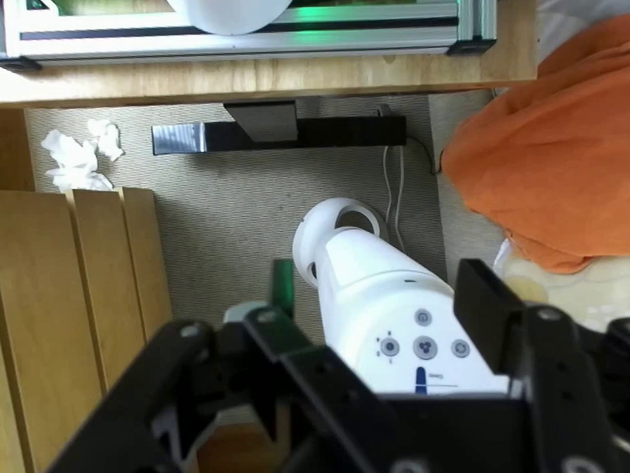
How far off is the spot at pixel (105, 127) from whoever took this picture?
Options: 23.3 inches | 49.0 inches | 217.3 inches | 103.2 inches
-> 49.0 inches
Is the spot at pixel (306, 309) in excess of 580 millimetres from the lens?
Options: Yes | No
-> Yes
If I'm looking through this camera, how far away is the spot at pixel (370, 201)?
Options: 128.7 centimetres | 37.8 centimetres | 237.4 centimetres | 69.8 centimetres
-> 128.7 centimetres
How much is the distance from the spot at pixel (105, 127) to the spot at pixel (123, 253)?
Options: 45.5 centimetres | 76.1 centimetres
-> 45.5 centimetres
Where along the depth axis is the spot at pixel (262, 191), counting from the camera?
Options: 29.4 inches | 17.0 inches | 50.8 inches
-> 50.8 inches
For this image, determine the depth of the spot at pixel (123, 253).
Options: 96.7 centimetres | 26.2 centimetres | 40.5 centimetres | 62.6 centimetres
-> 96.7 centimetres
